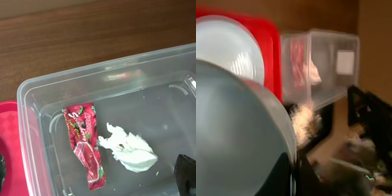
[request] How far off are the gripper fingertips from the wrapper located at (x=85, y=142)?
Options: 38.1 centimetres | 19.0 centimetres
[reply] 19.0 centimetres
